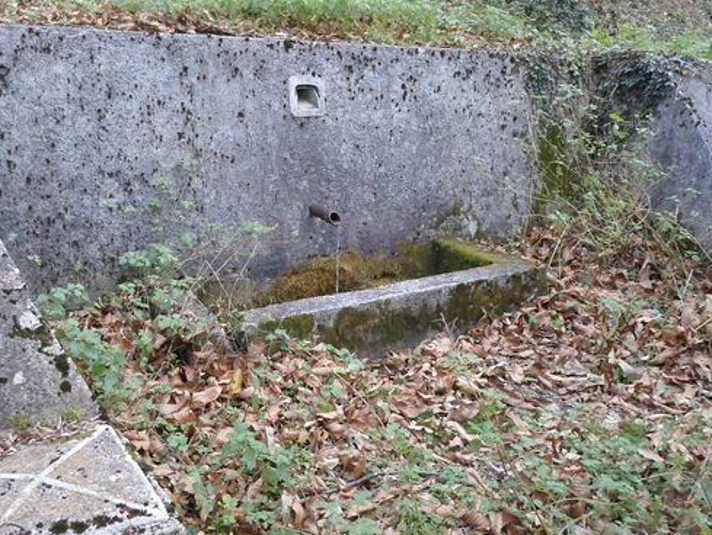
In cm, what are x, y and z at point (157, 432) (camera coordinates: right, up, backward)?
(-84, -69, -299)

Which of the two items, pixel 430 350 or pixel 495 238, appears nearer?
pixel 430 350

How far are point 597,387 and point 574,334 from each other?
668 millimetres

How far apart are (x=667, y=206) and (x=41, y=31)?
471 centimetres

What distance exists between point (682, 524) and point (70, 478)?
6.89 ft

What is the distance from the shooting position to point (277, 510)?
266 centimetres

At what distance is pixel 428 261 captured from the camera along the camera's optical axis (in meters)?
5.63

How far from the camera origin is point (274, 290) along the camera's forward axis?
15.9ft

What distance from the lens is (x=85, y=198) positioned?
13.1 ft

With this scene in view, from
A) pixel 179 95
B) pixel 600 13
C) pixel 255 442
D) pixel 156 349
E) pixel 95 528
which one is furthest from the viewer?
pixel 600 13

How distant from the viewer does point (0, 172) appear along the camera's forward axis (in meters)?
3.72

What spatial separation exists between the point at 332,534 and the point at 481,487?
70 cm

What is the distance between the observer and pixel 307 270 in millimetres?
5018

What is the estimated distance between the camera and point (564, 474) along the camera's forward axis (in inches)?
118

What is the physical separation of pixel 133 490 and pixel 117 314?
202cm

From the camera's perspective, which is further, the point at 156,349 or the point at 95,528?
the point at 156,349

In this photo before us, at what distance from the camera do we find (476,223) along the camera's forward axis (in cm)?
585

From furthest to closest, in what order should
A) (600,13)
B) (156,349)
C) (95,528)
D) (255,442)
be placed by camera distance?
(600,13), (156,349), (255,442), (95,528)

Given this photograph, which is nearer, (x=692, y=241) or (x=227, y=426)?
(x=227, y=426)

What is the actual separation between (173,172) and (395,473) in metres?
2.33

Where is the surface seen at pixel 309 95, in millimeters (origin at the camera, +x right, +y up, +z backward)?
(-323, 1191, -4872)

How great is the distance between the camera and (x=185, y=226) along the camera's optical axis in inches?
174

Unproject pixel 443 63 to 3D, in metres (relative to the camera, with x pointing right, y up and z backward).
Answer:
(0.67, 1.57, -5.44)
